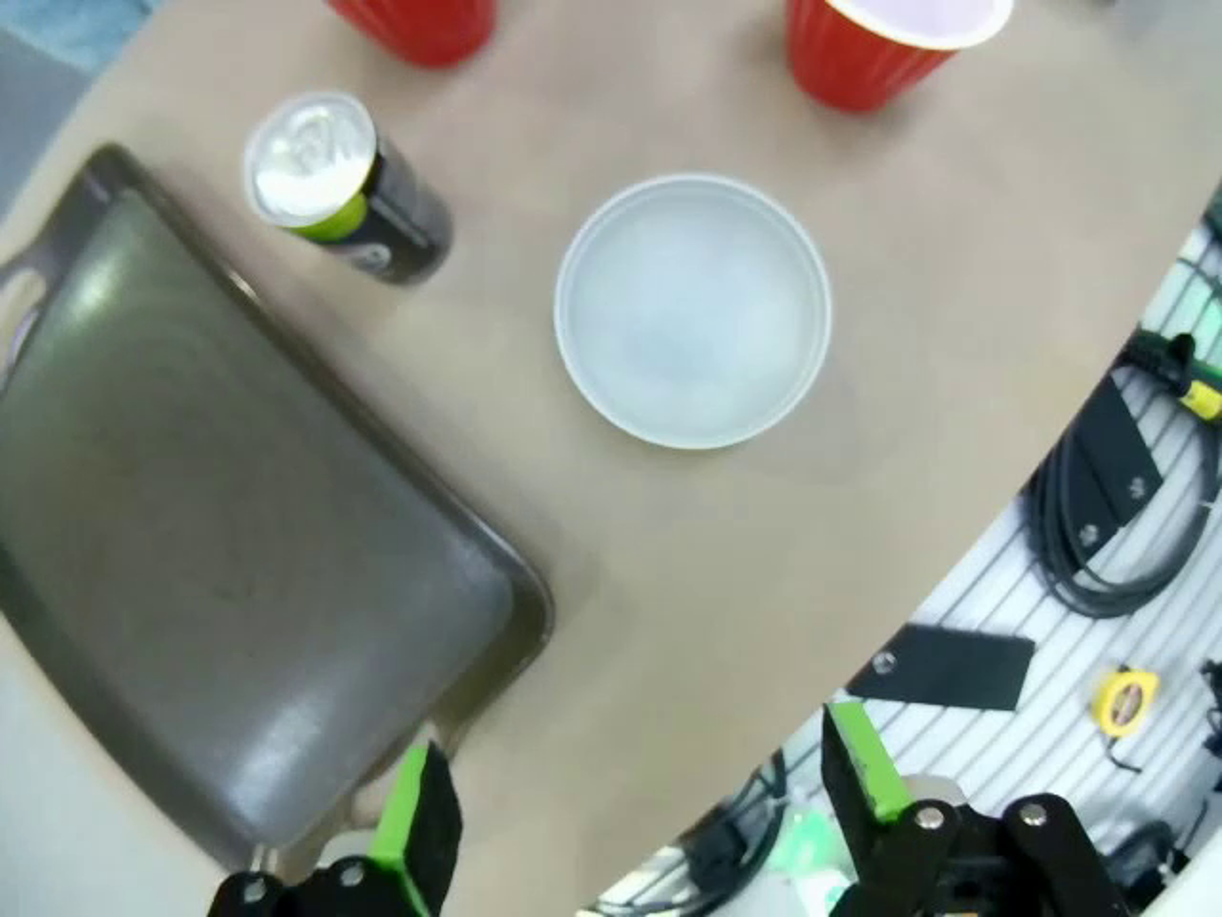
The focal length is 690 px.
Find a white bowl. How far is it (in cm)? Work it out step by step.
Location: (694, 295)
Edge pixels: (554, 311), (829, 311)
Size in the image = 829 - 554 = 275 px
Physical size ≈ 11.8 cm
Depth = focal length × physical size / size in the image = 690 × 11.8 / 275 = 29.6 cm
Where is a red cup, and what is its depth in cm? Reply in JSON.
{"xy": [430, 33], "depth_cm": 26.5}
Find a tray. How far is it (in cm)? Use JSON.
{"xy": [252, 591], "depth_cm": 30.4}
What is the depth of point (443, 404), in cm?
31.7
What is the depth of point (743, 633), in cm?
33.5
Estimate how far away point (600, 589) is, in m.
0.330
